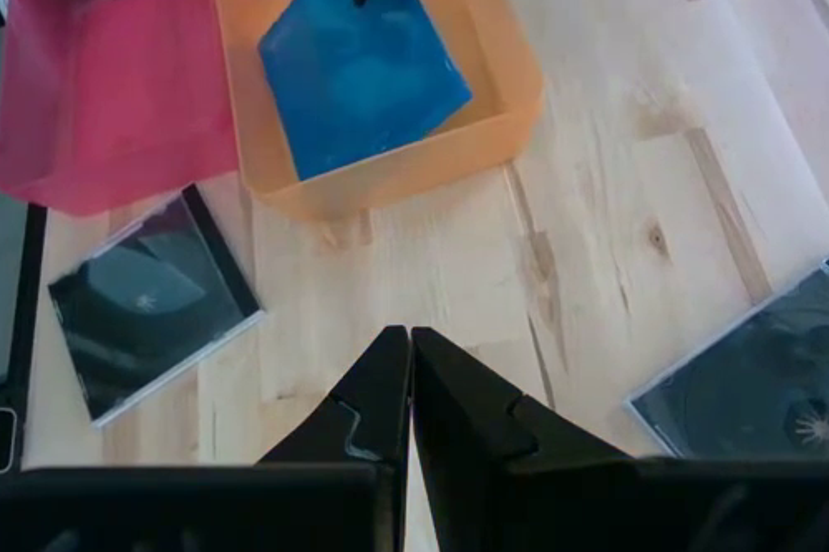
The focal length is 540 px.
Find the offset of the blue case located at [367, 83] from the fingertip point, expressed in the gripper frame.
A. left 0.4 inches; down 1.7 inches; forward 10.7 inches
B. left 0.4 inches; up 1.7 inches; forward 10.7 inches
B
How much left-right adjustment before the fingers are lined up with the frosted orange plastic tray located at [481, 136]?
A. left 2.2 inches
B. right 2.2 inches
B
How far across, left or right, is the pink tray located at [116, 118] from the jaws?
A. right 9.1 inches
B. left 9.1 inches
B
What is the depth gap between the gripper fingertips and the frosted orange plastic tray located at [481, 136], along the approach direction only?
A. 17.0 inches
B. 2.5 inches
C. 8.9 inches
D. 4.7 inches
C
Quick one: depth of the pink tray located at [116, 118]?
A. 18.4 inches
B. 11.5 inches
A
